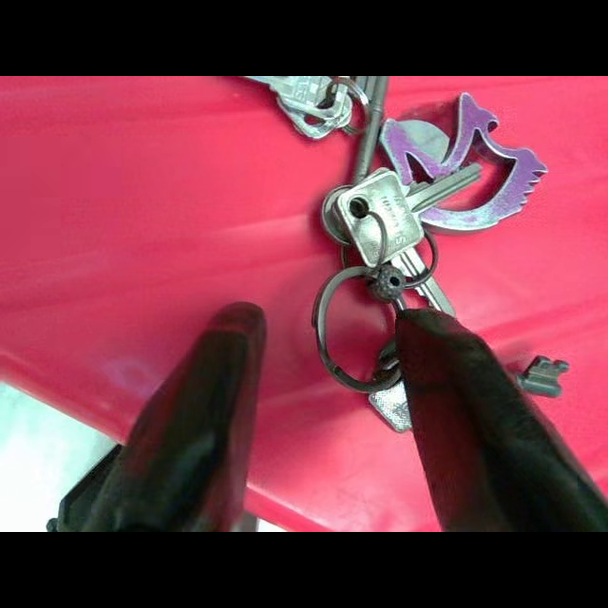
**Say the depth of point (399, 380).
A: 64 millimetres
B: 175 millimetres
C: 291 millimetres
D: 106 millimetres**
D: 106 millimetres

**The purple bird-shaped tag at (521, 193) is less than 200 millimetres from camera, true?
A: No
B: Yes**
B: Yes

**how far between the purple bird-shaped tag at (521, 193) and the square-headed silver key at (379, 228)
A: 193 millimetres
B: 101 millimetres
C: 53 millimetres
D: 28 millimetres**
C: 53 millimetres

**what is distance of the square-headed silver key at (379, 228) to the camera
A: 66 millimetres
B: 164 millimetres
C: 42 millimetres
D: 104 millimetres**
D: 104 millimetres

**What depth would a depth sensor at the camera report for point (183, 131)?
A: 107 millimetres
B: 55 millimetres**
A: 107 millimetres

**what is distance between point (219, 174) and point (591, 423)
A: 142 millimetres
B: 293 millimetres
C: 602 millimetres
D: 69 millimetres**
A: 142 millimetres

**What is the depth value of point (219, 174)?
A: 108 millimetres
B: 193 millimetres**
A: 108 millimetres

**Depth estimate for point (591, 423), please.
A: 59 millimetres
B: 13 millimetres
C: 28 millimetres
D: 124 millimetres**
D: 124 millimetres

